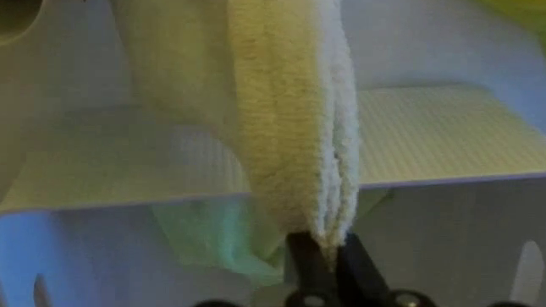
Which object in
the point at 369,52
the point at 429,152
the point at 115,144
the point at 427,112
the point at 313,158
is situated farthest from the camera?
the point at 369,52

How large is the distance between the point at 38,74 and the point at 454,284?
420 millimetres

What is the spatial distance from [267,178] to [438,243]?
1.491ft

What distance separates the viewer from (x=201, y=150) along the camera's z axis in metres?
0.420

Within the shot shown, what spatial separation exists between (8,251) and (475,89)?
376 millimetres

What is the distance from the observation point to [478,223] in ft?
1.800

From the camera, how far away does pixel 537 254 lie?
0.487 metres

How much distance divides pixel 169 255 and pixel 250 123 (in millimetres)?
421

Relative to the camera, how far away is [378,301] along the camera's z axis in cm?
13.0

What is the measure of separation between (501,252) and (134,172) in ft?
0.988

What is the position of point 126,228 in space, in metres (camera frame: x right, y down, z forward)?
(-0.132, 0.068, 0.544)

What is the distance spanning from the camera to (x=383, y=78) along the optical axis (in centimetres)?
51.4

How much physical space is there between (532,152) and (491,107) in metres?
0.081

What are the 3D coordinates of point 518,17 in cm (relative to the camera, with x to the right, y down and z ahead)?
(17.2, -9.6, 46.5)

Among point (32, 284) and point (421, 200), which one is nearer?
point (32, 284)

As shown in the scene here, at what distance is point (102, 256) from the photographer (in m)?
0.557

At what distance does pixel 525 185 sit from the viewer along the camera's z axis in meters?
0.469

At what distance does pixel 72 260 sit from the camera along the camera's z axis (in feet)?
1.742

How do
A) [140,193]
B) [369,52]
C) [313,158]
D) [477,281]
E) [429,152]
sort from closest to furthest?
1. [313,158]
2. [140,193]
3. [429,152]
4. [369,52]
5. [477,281]

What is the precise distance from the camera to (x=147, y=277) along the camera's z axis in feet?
1.881

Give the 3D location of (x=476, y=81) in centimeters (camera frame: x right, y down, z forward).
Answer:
(16.2, -5.7, 52.4)

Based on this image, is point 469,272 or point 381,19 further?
point 469,272

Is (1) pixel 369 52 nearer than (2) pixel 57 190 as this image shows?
No
